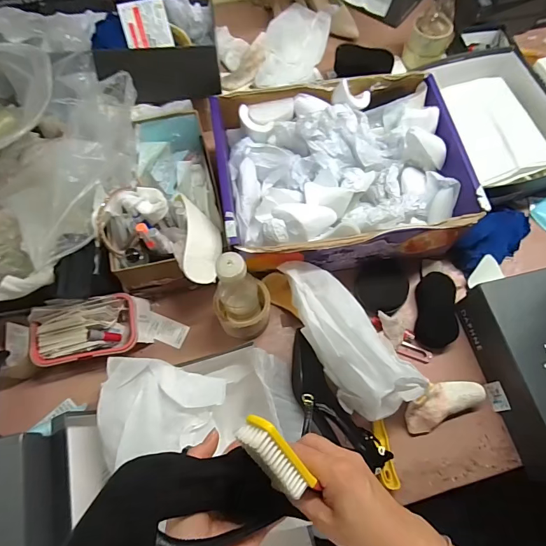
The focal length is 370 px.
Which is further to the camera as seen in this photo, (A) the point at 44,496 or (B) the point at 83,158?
(B) the point at 83,158

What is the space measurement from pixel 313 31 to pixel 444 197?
0.532 m

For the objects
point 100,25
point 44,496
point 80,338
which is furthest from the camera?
point 100,25

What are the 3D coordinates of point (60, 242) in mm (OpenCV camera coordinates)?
(-312, -43, 557)

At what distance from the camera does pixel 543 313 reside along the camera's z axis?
0.569m

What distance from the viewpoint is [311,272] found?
0.597 m

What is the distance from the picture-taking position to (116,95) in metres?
0.613

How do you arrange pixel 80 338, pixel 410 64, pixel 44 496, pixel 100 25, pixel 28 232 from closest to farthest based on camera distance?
pixel 44 496 < pixel 28 232 < pixel 80 338 < pixel 100 25 < pixel 410 64

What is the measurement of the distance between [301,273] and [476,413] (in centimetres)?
36.0

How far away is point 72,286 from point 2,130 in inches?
10.17

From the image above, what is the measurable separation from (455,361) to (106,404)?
21.88 inches

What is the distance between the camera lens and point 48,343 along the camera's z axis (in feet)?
1.949

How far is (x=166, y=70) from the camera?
2.177 feet

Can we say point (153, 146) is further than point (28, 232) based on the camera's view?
Yes

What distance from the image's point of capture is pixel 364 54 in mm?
831

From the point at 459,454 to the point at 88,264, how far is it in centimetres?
64.7

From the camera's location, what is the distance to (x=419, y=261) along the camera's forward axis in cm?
69.4

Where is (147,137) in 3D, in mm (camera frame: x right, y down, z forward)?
(-234, -249, 720)

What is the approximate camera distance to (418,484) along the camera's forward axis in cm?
54.9

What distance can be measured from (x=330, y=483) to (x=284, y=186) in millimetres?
503

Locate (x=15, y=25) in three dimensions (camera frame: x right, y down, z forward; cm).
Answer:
(-35.8, -34.1, 55.0)

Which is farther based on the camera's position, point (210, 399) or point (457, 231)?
point (457, 231)

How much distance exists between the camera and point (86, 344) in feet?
1.930
